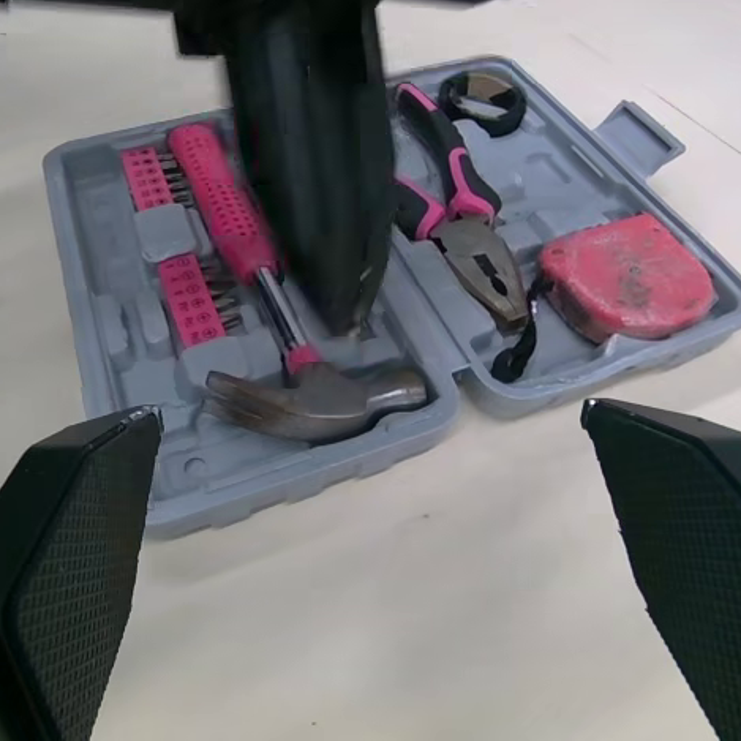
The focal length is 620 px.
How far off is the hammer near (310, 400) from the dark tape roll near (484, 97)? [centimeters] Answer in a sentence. The 3D distance between the dark tape roll near (484, 97) and the hammer near (310, 400) comes to 22.3cm.
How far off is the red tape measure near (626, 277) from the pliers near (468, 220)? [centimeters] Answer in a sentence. The 3D distance between the pliers near (468, 220) and the red tape measure near (626, 277) comes to 6.7cm.
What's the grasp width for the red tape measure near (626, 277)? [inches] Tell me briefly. Measured across, the red tape measure near (626, 277) comes to 2.4in.
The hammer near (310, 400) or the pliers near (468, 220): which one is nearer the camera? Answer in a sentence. Of the hammer near (310, 400) and the pliers near (468, 220), the camera is closer to the hammer.
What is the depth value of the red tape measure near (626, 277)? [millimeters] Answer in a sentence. Looking through the camera, the red tape measure near (626, 277) is about 240mm away.
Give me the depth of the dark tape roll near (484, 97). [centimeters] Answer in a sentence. The estimated depth of the dark tape roll near (484, 97) from the camera is 33.7cm.
